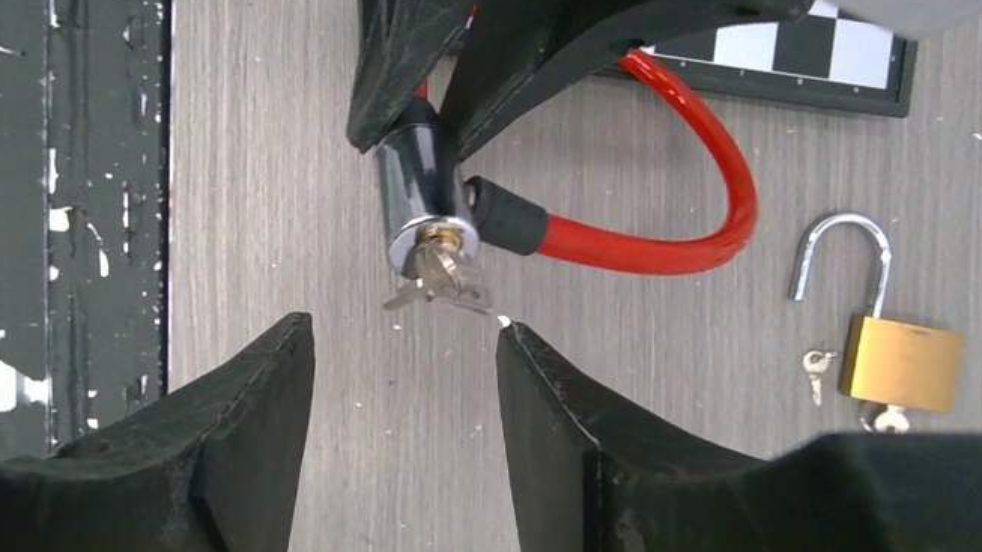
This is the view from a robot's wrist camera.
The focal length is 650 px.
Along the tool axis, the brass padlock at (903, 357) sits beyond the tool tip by 0.119 m.
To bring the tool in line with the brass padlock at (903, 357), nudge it right.
